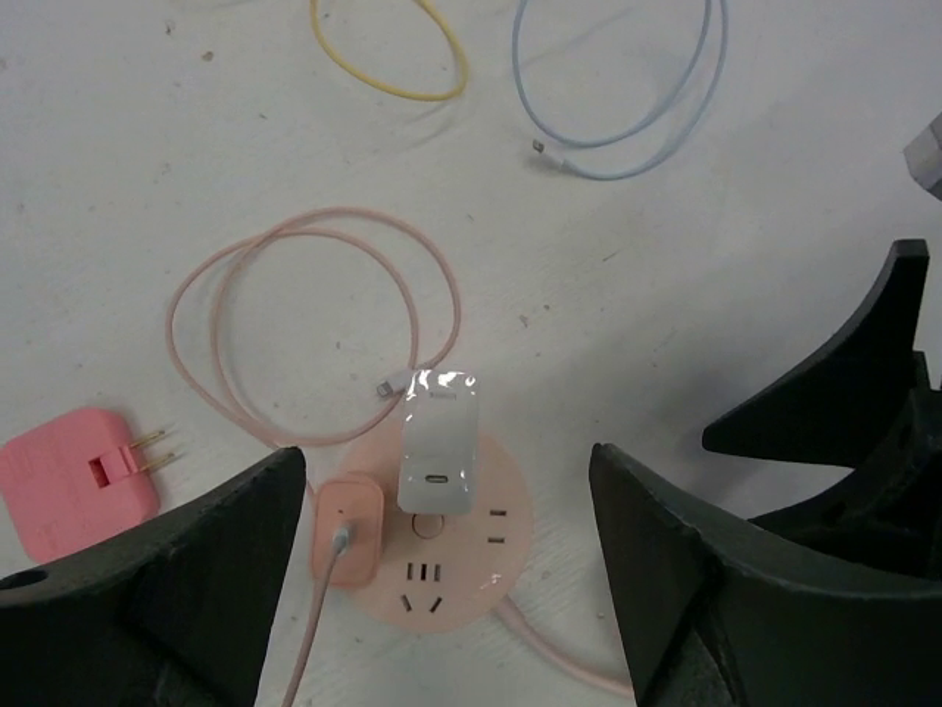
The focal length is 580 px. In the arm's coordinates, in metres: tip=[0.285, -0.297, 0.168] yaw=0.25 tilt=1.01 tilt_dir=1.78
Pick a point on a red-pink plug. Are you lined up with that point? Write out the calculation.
Red-pink plug: pixel (77, 486)
Going straight down, the gripper lands at: (442, 453)
Offset right in the image ~ -0.170 m
Offset up in the image ~ -0.018 m
Image right, in the arm's axes = (cos(yaw), sin(yaw)) = (cos(0.25), sin(0.25)) = (0.969, 0.247)
Image up, in the arm's axes = (-sin(yaw), cos(yaw)) = (-0.247, 0.969)
Move = offset right * image right + offset up * image up = -0.170 * (0.969, 0.247) + (-0.018) * (-0.247, 0.969) = (-0.160, -0.059) m
Target = tip + move = (0.285, -0.297) + (-0.160, -0.059) = (0.125, -0.356) m
Distance to move = sqrt((-0.160)**2 + (-0.059)**2) = 0.171 m
Lined up (within 0.02 m)? 0.171 >= 0.02, so no
